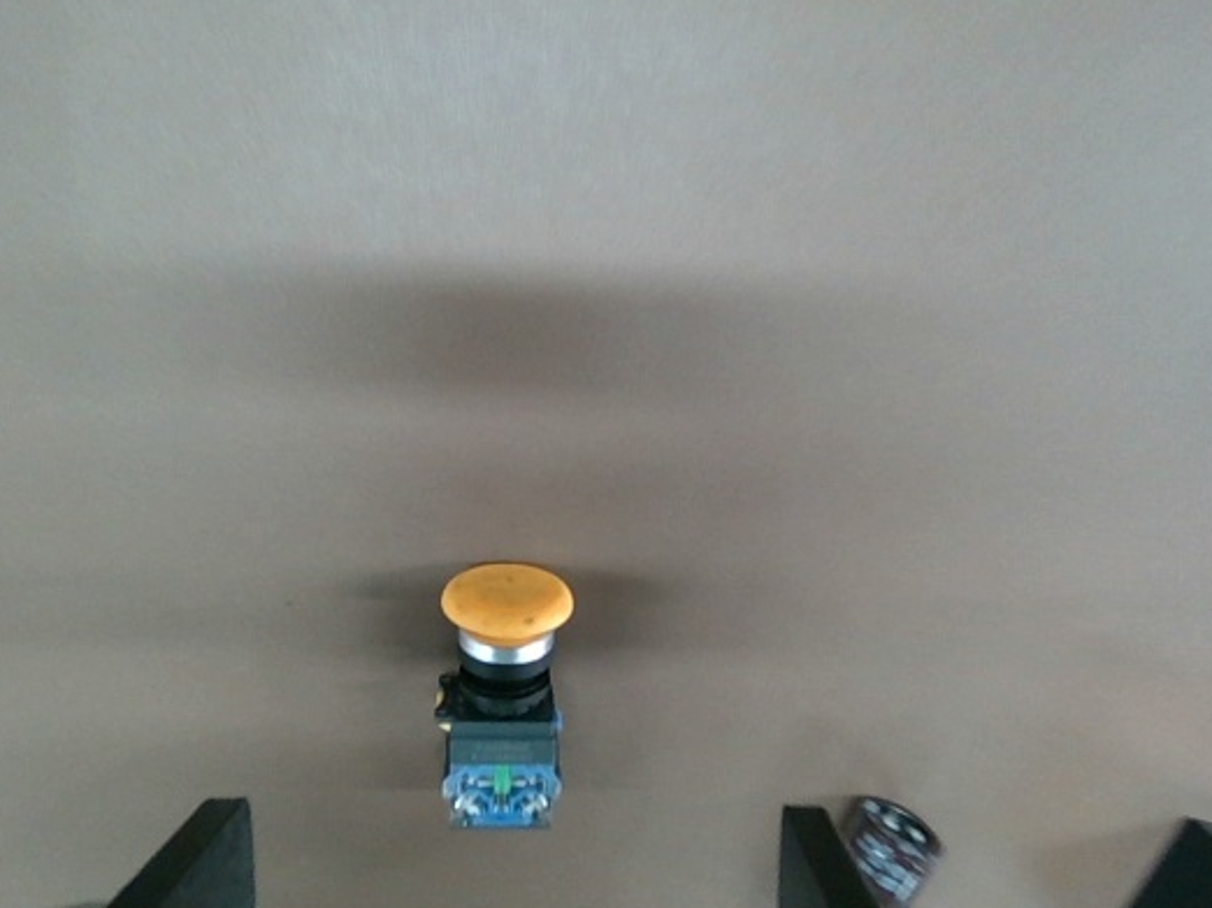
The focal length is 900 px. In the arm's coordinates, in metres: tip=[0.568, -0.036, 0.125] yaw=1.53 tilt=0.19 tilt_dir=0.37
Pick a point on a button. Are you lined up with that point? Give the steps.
Button: at (500, 688)
Going straight down, the gripper lands at: (516, 613)
Offset right in the picture ≈ -0.005 m
Offset up in the picture ≈ -0.024 m
Picture right, in the arm's axes = (cos(yaw), sin(yaw)) = (cos(1.53), sin(1.53)) = (0.041, 0.999)
Picture up, in the arm's axes = (-sin(yaw), cos(yaw)) = (-0.999, 0.041)
Move = offset right * picture right + offset up * picture up = -0.005 * (0.041, 0.999) + (-0.024) * (-0.999, 0.041) = (0.024, -0.006) m
New position = tip + move = (0.568, -0.036) + (0.024, -0.006) = (0.592, -0.042) m
Length of the move = sqrt(0.024^2 + (-0.006)^2) = 0.025 m
Lined up (within 0.02 m)? 0.025 >= 0.02, so no
